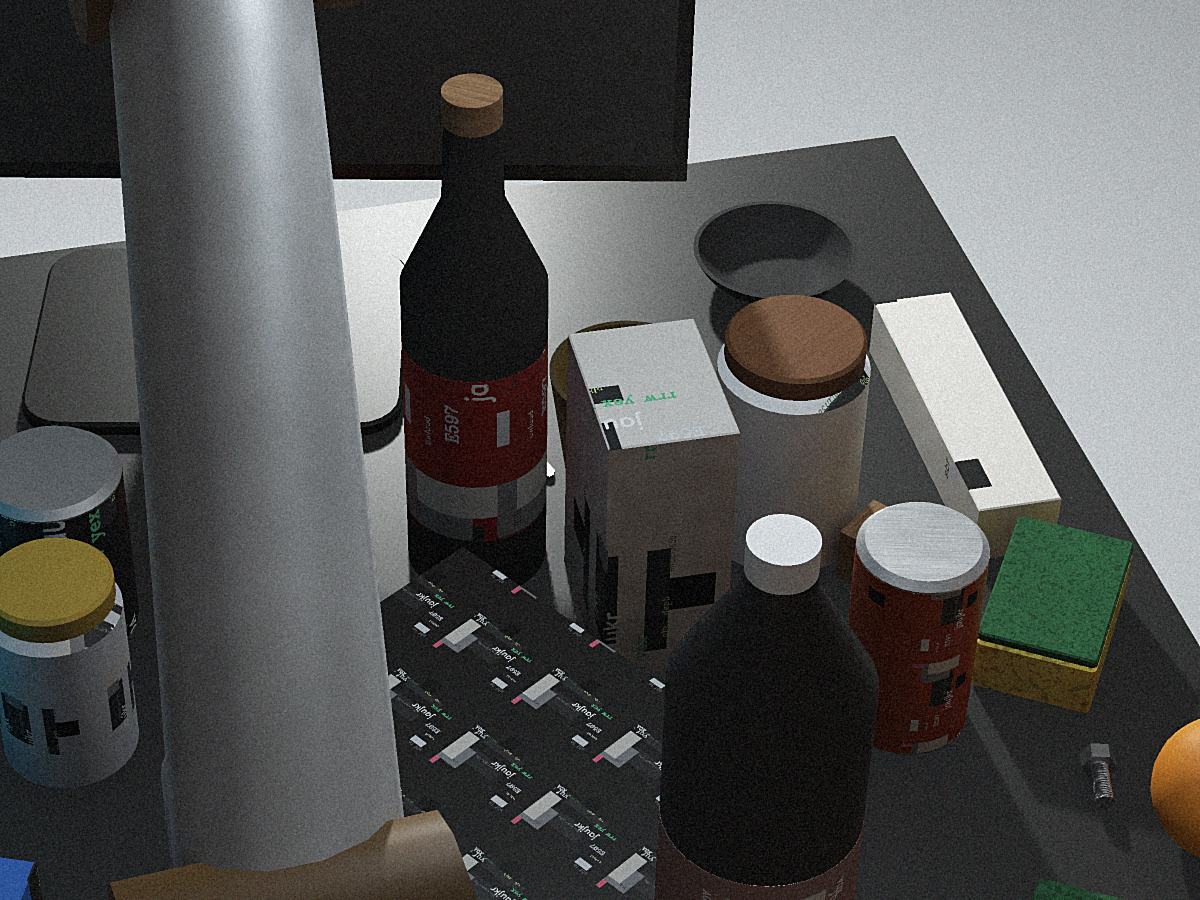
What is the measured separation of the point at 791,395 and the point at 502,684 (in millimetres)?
214

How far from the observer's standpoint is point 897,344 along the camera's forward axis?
1.65m

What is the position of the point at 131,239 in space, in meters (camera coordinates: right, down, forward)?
(-0.134, -0.060, 0.812)

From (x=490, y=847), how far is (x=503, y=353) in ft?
0.84

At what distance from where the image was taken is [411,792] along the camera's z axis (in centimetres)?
136.1

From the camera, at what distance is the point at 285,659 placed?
0.74 m

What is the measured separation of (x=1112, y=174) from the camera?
3.48 m

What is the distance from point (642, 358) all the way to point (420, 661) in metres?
0.19

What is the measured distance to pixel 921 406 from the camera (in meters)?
1.62

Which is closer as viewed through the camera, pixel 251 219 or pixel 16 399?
pixel 251 219

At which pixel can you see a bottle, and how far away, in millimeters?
[475, 356], 1433 millimeters

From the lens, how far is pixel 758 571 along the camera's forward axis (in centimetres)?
111.7

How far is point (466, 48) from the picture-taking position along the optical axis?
61.57 inches

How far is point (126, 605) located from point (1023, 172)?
2171mm

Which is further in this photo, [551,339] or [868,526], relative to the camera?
[551,339]

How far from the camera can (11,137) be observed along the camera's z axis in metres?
1.60

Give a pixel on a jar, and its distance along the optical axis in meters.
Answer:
(64, 665), 1.368 meters

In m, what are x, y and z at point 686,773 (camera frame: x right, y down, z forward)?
(0.036, 0.133, 1.169)

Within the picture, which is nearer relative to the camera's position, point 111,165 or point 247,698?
point 247,698
